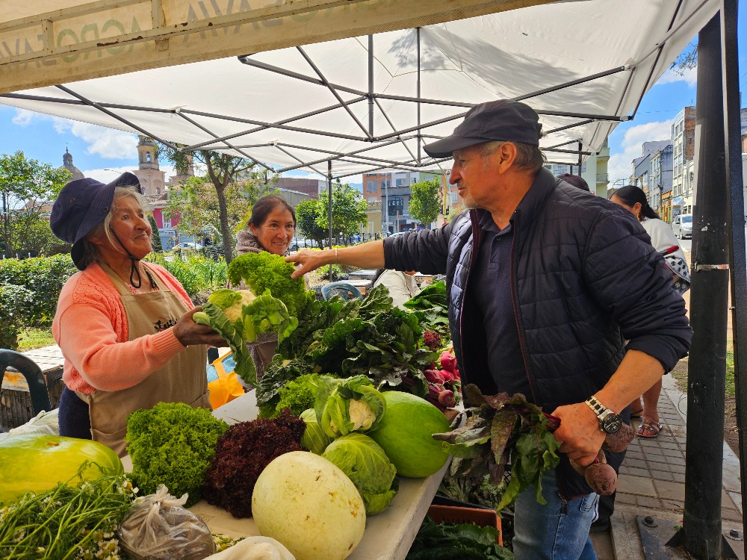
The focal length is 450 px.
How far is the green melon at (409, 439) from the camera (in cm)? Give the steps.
Endpoints: (409, 393), (409, 477)
Physical size ≈ 30.7 cm
Size in the image = 477 − 393 = 84 px
Depth = focal length × physical size ÷ size in the image = 450 × 30.7 ÷ 84 = 164.5 cm
